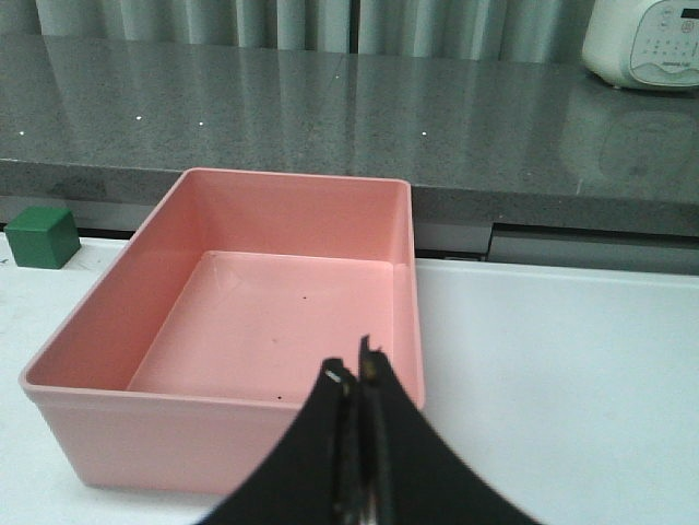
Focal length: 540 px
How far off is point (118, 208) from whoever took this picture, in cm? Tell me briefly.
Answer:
From the lens, point (118, 208) is about 62.2 cm away.
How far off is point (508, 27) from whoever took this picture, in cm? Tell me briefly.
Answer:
From the lens, point (508, 27) is about 109.2 cm away.
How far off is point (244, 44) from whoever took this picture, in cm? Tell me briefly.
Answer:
From the lens, point (244, 44) is about 111.2 cm away.
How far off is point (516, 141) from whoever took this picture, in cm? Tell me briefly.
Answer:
From the lens, point (516, 141) is about 70.9 cm away.
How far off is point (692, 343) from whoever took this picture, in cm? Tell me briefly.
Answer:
From the lens, point (692, 343) is about 51.5 cm away.
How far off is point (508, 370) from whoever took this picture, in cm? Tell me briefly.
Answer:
From the lens, point (508, 370) is about 47.8 cm away.
